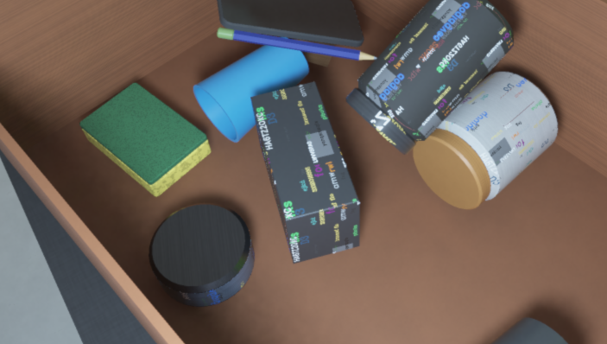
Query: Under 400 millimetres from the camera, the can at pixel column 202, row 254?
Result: No.
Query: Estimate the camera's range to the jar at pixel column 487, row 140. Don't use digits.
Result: Five hundred twenty-five millimetres.
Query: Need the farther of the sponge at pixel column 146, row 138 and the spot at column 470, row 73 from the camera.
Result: The sponge at pixel column 146, row 138.
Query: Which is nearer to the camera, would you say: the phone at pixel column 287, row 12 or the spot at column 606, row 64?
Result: The spot at column 606, row 64.
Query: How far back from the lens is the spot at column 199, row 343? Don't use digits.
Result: Five hundred twenty-eight millimetres.
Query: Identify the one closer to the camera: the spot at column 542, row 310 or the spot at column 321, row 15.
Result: The spot at column 542, row 310.
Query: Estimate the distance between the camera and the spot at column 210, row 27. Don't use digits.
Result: Seven hundred twenty-nine millimetres.
